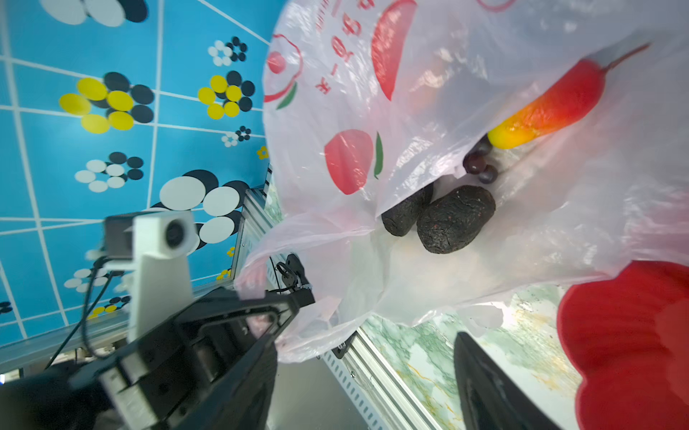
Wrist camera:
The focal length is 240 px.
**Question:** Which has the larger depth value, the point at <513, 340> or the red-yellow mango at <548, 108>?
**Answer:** Probably the point at <513, 340>.

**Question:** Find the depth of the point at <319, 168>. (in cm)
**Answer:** It's roughly 22.5 centimetres from the lens.

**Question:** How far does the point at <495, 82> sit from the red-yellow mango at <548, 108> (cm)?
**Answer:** About 7.3 centimetres, straight-line.

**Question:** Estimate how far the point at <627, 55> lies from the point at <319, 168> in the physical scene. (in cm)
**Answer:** ~25.6 centimetres

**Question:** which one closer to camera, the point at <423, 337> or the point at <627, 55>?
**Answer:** The point at <627, 55> is closer to the camera.

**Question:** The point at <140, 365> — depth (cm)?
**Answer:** Looks like 15.1 centimetres.

